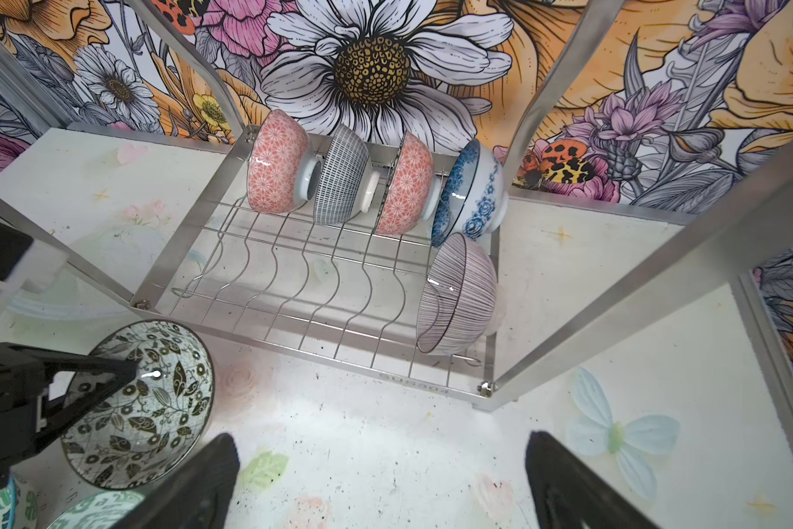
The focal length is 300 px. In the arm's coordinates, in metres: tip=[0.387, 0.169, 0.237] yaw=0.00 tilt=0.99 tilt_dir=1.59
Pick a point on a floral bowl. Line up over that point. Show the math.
Floral bowl: pixel (473, 199)
Where the gripper would land: (385, 457)
Offset right in the picture ≈ 0.089 m
Offset up in the picture ≈ 0.201 m
Picture right, in the arm's axes = (cos(yaw), sin(yaw)) = (cos(0.00), sin(0.00)) = (1.000, 0.000)
Picture up, in the arm's axes = (-sin(yaw), cos(yaw)) = (0.000, 1.000)
Move = offset right × picture right + offset up × picture up = 0.089 × (1.000, 0.000) + 0.201 × (0.000, 1.000) = (0.089, 0.201) m
Target = tip + move = (0.387, 0.169) + (0.089, 0.201) = (0.476, 0.370) m
Distance to move = √(0.089² + 0.201²) = 0.220 m
Already lined up (within 0.02 m)? 0.220 ≥ 0.02, so no
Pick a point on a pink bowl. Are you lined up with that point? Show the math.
Pink bowl: pixel (414, 180)
Where the gripper would land: (385, 457)
Offset right in the picture ≈ 0.034 m
Offset up in the picture ≈ 0.228 m
Picture right, in the arm's axes = (cos(yaw), sin(yaw)) = (cos(0.00), sin(0.00)) = (1.000, 0.000)
Picture up, in the arm's axes = (-sin(yaw), cos(yaw)) = (0.000, 1.000)
Move = offset right × picture right + offset up × picture up = 0.034 × (1.000, 0.000) + 0.228 × (0.000, 1.000) = (0.034, 0.228) m
Target = tip + move = (0.387, 0.169) + (0.034, 0.228) = (0.421, 0.397) m
Distance to move = √(0.034² + 0.228²) = 0.231 m
Lined up (within 0.02 m)? 0.231 ≥ 0.02, so no
